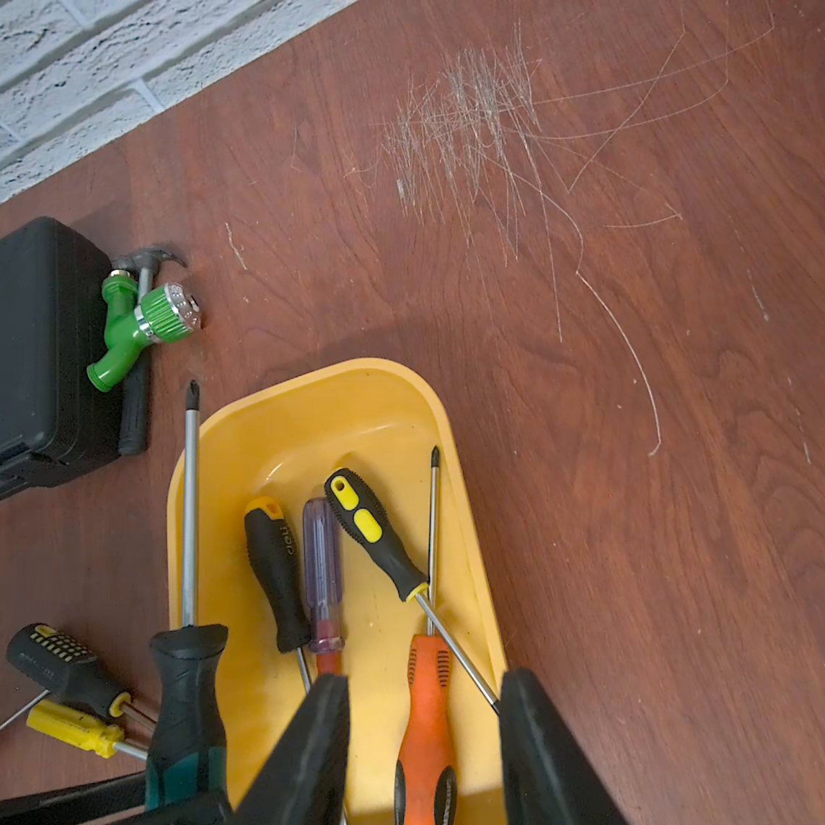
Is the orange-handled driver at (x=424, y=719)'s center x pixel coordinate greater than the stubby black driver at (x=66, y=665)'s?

Yes

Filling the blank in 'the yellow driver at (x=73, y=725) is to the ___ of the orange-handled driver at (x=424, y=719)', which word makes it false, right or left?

Right

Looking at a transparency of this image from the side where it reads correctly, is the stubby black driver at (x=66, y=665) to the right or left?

Left

